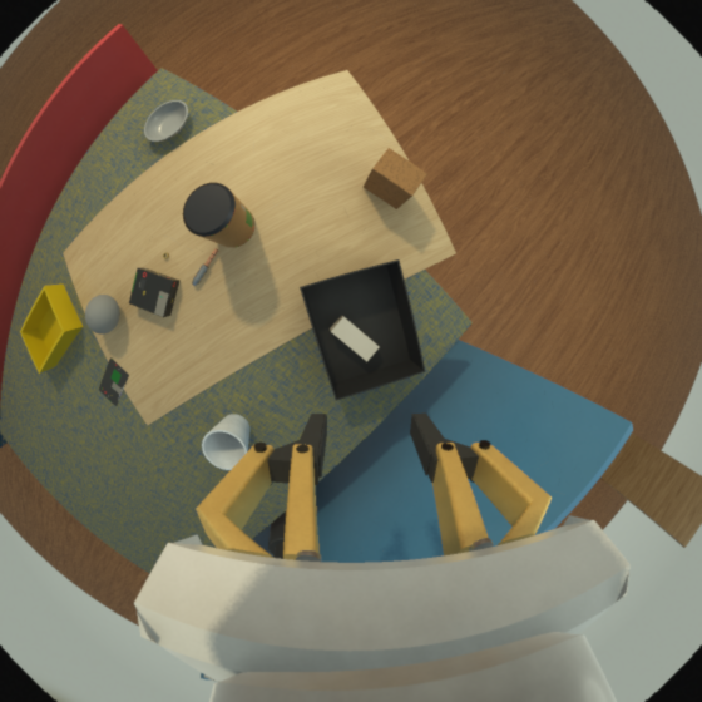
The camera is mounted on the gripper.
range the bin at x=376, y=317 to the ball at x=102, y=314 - 0.44m
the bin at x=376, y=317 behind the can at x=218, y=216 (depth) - 0.17m
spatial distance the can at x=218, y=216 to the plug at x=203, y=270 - 0.14m
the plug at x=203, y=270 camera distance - 0.38m
